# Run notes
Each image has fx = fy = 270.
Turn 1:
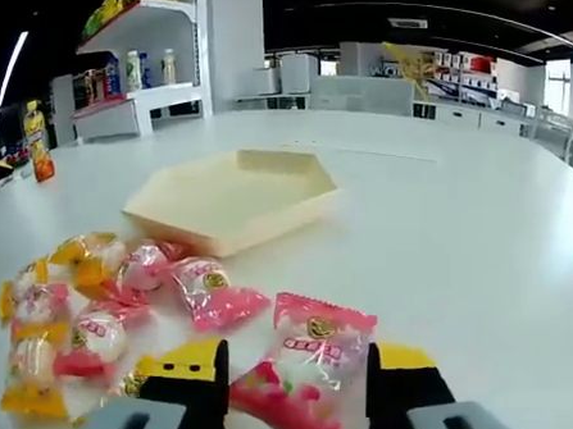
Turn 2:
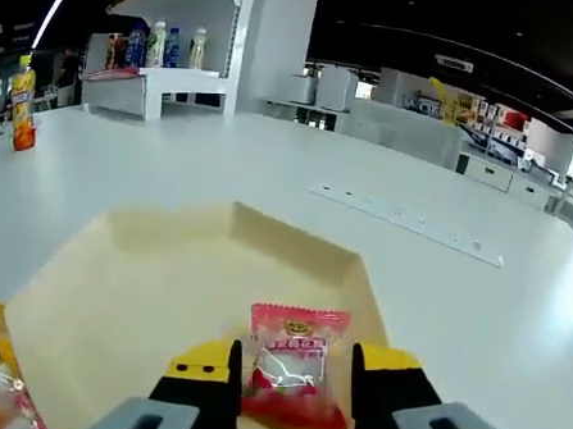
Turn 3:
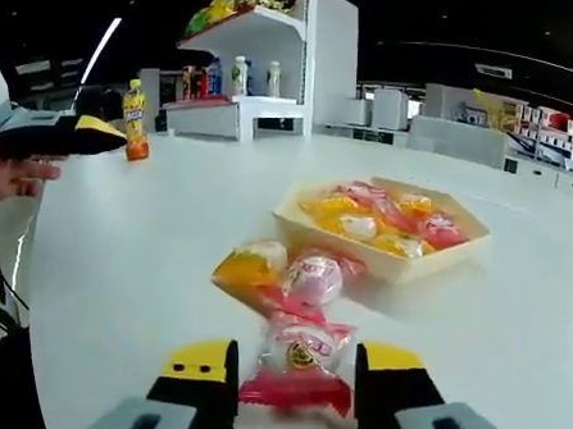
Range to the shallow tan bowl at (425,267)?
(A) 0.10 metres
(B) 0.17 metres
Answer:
B
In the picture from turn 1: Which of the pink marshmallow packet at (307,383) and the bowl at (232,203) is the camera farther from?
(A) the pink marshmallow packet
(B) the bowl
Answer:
B
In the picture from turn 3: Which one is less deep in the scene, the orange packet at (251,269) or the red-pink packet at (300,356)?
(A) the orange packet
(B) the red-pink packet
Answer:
B
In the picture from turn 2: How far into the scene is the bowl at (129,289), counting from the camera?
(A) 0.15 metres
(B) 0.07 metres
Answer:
A
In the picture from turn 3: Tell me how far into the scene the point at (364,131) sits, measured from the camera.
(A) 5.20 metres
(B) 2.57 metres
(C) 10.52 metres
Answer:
B
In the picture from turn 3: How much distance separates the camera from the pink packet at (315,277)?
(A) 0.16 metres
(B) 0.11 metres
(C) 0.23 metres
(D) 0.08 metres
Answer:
A
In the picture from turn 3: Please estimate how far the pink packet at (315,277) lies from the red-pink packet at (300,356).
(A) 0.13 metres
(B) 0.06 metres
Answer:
B
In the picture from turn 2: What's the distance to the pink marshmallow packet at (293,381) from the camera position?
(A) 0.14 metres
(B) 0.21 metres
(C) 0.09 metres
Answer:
C
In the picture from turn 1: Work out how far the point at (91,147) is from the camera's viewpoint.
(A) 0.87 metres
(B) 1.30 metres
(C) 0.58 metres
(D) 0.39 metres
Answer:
A
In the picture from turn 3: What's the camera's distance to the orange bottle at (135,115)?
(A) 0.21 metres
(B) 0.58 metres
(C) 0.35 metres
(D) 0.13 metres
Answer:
B
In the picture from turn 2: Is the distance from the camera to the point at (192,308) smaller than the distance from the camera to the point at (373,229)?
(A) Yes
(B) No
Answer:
A
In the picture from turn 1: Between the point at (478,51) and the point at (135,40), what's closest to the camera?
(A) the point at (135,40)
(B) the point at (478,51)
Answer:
A
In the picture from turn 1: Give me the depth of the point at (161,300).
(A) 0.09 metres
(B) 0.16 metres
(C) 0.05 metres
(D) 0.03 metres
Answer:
B
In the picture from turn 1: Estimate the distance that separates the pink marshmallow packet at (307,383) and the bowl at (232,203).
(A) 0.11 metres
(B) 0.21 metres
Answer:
B
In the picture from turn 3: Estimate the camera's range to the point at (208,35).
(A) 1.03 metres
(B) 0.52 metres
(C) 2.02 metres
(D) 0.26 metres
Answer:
A
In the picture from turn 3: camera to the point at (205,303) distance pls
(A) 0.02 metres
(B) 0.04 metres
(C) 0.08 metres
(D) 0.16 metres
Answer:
D
